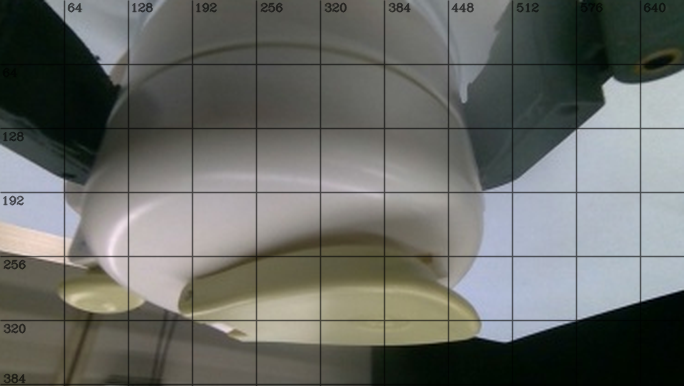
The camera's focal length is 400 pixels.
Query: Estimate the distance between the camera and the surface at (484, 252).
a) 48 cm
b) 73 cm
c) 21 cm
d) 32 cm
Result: d
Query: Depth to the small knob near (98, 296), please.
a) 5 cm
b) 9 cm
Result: b
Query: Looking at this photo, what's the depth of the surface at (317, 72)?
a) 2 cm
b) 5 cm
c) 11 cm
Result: b
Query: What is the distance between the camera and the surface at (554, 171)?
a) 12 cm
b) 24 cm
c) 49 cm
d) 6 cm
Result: b
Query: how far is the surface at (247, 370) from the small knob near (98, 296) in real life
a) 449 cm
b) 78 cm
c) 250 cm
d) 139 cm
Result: d
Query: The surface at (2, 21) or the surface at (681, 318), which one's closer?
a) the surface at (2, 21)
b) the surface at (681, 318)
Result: a
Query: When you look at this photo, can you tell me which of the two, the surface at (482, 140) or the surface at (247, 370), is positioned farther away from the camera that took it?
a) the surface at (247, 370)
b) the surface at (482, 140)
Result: a
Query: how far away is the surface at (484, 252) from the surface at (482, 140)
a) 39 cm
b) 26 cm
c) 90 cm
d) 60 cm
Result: b
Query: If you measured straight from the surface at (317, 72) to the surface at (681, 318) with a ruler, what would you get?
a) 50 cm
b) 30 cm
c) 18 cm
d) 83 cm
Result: d
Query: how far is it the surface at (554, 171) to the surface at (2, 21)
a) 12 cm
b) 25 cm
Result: b
